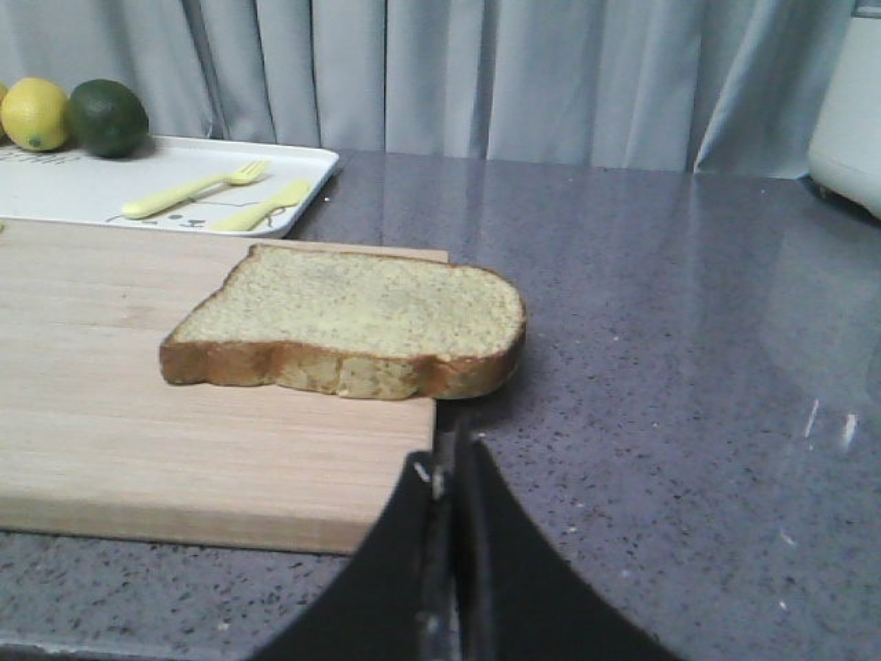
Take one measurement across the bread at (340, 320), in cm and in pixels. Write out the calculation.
Real size: about 14.1 cm
Edge pixels: (192, 309), (525, 335)
Size in the image = sqrt((525 - 192)^2 + (335 - 309)^2) = 334 px
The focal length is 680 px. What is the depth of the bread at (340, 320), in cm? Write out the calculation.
Depth = focal length * real size / size in the image = 680 * 14.1 / 334 = 28.7 cm
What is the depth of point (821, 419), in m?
0.301
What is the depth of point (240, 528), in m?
0.209
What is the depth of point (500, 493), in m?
0.095
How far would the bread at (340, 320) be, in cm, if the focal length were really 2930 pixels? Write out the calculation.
Depth = focal length * real size / size in the image = 2930 * 14.1 / 334 = 123.7 cm
